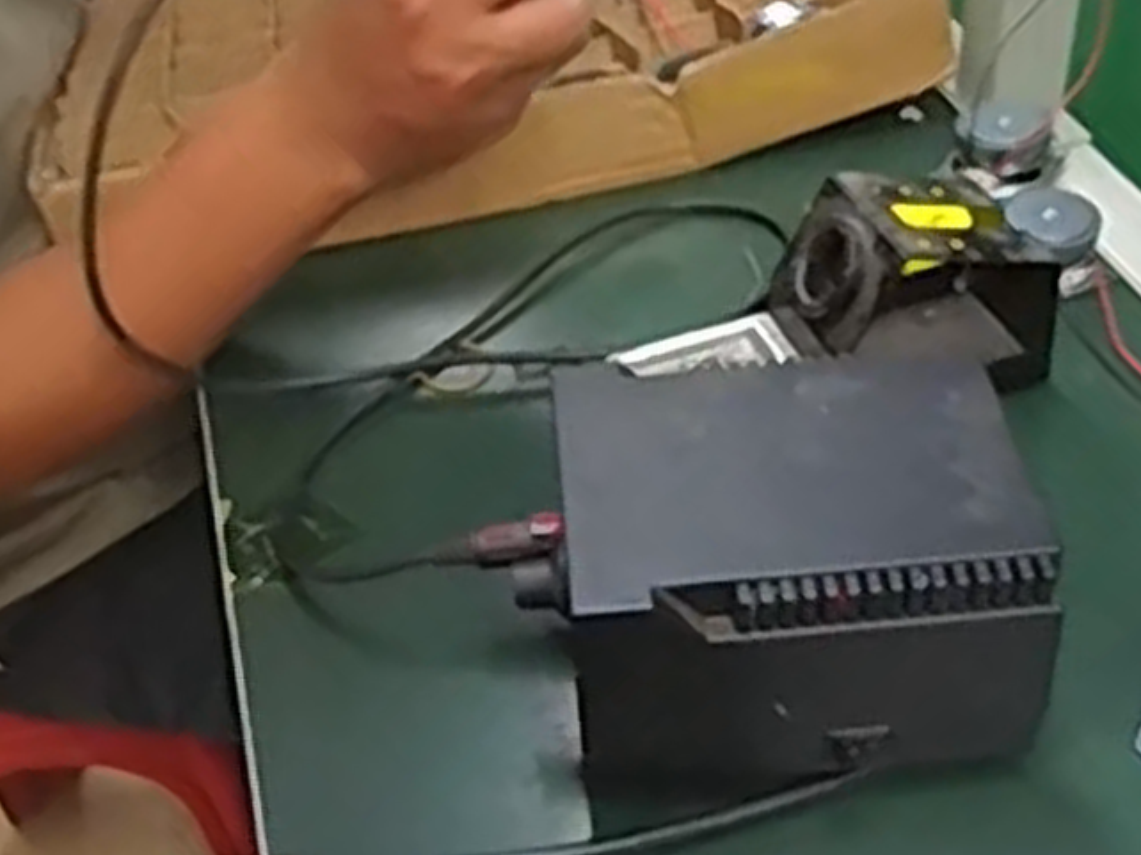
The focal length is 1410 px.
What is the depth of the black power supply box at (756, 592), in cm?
44.1
